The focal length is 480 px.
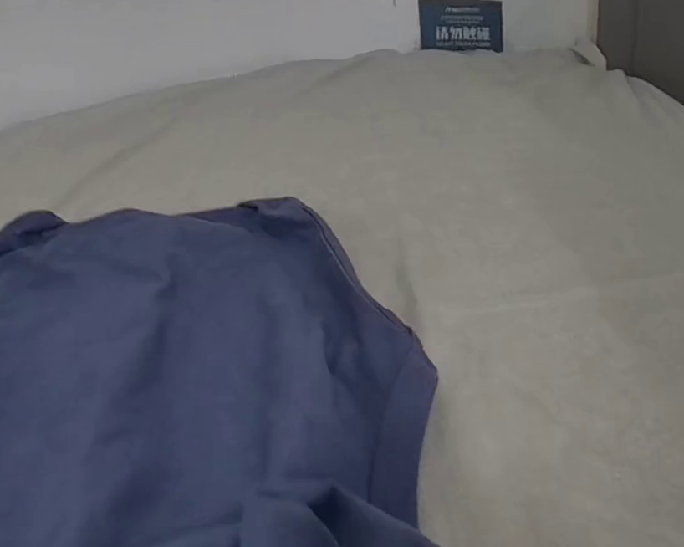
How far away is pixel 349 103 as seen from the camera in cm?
55.6

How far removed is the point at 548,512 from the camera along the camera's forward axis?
14.6cm

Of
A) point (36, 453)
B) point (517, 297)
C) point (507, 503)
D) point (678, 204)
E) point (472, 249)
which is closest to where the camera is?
point (507, 503)

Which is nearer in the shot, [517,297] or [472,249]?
[517,297]

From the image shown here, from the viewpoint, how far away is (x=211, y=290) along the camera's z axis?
0.24 metres

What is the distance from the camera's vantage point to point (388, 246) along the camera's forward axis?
0.28 meters

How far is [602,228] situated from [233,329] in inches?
9.57

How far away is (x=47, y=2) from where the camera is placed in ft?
2.53

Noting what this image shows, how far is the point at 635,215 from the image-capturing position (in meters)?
0.30

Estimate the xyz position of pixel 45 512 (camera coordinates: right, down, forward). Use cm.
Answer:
(-11.9, 9.2, 14.9)

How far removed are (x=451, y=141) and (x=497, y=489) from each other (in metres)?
0.34

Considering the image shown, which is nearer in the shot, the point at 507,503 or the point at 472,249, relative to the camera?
the point at 507,503

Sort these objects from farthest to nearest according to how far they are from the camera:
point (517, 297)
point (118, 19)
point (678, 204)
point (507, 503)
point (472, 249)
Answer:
point (118, 19) > point (678, 204) > point (472, 249) > point (517, 297) > point (507, 503)

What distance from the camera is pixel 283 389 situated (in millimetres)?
194

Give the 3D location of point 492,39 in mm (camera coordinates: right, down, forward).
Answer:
(318, -499, 916)

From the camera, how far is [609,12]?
0.74 m

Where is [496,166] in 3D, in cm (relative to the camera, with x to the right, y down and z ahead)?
(12.4, -8.9, 37.2)

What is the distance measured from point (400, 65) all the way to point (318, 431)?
71.1 centimetres

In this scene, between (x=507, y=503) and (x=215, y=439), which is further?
(x=215, y=439)

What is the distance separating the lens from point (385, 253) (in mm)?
278

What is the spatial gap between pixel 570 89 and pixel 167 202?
556 millimetres

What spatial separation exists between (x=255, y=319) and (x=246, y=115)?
1.315ft

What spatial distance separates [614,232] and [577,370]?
13.5 centimetres
